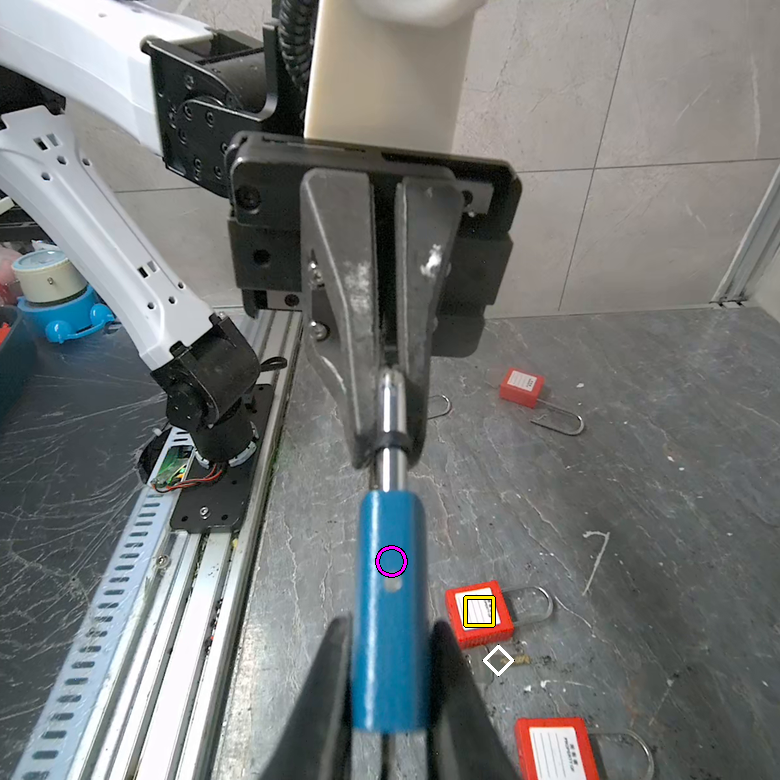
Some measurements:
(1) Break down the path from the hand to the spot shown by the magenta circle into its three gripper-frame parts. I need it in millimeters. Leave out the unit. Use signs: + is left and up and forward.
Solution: (-1, 24, -3)
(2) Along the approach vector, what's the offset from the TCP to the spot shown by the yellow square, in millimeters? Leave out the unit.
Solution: 176
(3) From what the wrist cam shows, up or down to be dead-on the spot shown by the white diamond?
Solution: down
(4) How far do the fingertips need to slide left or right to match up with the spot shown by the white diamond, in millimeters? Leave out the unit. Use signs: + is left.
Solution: -89
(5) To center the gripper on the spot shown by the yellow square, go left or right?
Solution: right
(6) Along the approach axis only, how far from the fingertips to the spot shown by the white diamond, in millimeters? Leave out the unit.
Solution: 155
